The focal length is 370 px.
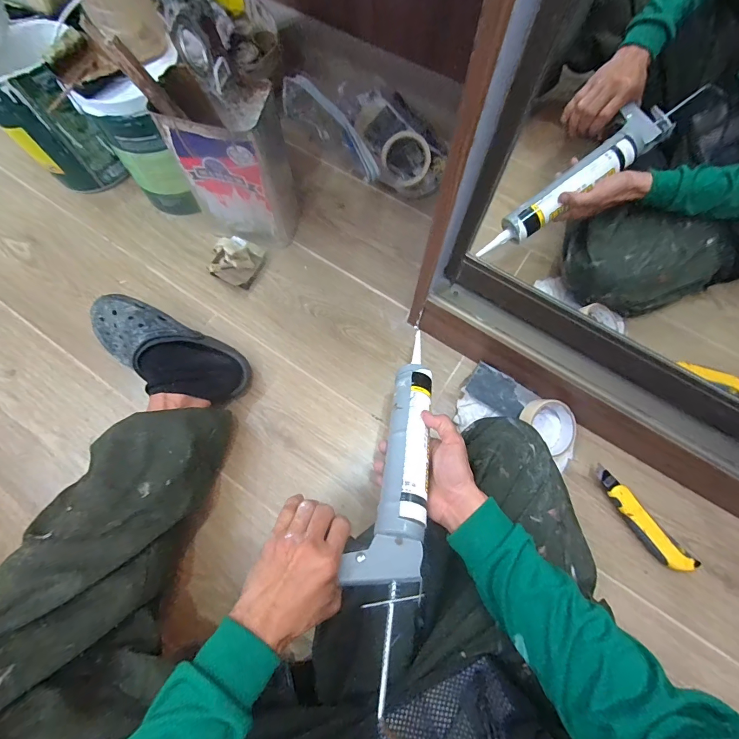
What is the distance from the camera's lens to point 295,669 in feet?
1.477

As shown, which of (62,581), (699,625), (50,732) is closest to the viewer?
(50,732)

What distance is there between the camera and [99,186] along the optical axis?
0.739 metres

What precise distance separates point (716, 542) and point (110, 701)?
0.773 m

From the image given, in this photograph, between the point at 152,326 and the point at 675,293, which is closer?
the point at 152,326

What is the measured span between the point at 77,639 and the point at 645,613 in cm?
68.2

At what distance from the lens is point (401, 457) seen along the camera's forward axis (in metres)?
0.432

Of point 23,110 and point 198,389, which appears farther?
point 23,110

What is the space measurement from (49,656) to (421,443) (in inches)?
15.34

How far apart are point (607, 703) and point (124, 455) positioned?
1.747 ft

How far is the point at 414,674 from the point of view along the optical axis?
398mm

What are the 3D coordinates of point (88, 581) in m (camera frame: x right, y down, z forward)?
(-0.270, 0.203, 0.355)

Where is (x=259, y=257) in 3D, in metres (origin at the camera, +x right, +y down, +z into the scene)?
(-0.204, -0.208, 0.684)

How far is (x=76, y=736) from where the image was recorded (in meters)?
0.291

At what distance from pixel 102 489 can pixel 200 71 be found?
516 mm

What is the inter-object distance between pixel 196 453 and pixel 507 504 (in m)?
0.391

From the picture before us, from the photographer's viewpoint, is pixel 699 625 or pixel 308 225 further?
pixel 308 225

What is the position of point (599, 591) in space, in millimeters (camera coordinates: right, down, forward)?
(328, 317, 530)

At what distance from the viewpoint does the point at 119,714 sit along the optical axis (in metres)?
0.317

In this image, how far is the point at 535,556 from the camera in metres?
0.365

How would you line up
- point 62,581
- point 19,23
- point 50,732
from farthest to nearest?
1. point 19,23
2. point 62,581
3. point 50,732

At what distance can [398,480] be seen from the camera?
415 mm

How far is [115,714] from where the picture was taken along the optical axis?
31.5 cm
